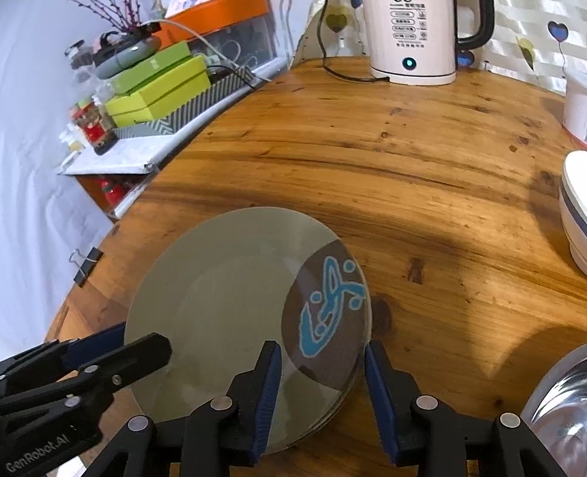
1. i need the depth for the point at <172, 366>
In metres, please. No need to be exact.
Around 0.14 m
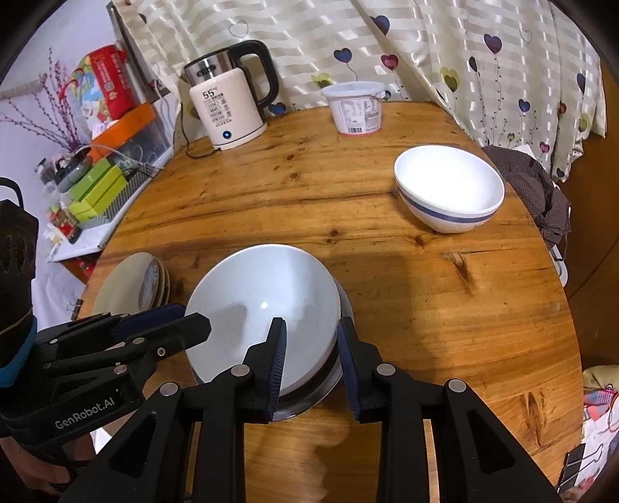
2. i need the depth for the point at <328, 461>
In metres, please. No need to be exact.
Around 0.13 m
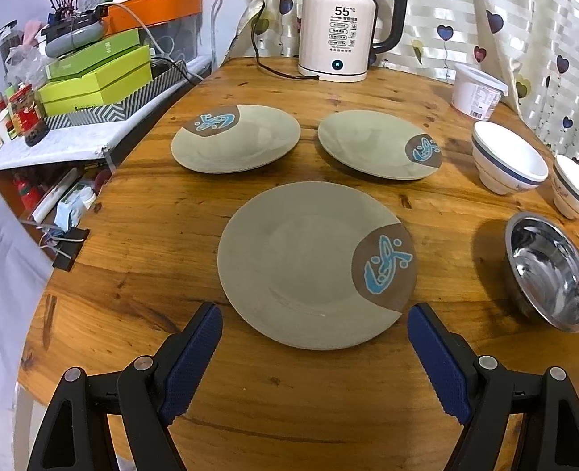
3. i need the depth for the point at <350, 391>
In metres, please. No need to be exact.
Around 0.15 m
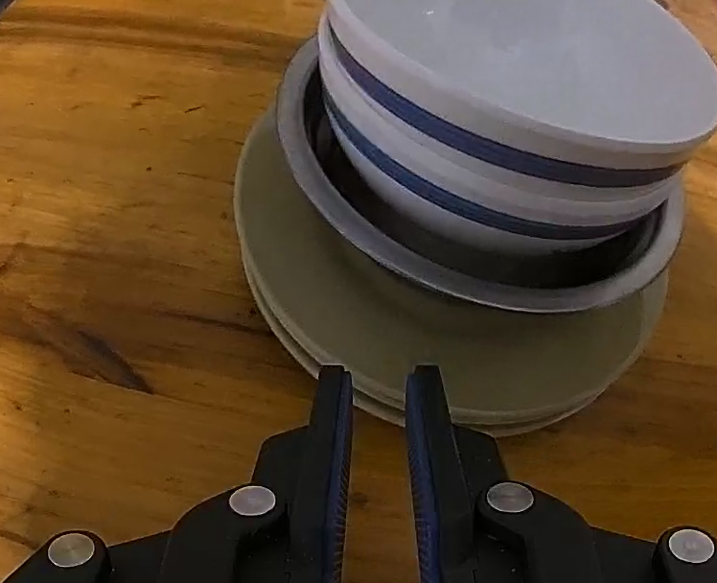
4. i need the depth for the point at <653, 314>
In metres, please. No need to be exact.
Around 0.18 m
